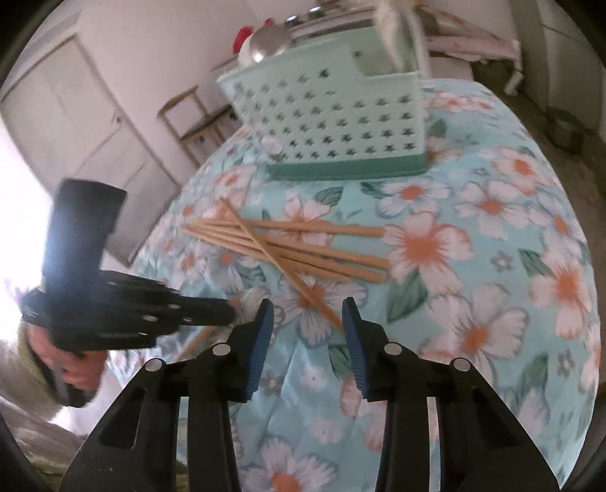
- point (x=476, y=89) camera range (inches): 9.4
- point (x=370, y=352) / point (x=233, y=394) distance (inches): 2.0
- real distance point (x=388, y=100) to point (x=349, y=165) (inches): 3.0
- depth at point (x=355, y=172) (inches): 8.2
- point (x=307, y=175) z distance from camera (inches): 9.1
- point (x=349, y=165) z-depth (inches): 8.2
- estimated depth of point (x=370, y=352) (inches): 3.1
